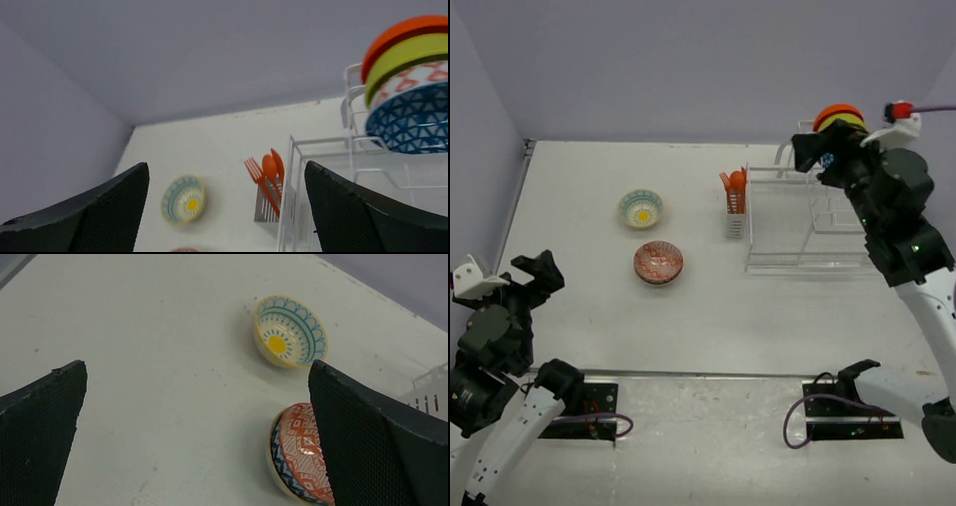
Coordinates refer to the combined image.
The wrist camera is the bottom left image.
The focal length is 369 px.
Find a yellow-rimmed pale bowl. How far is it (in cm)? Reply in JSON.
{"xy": [290, 331], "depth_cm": 58.1}
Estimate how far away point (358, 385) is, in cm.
11.4
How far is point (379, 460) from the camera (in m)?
0.084
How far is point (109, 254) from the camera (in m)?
0.547
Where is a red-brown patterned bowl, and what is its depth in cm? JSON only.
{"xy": [302, 455], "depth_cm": 40.5}
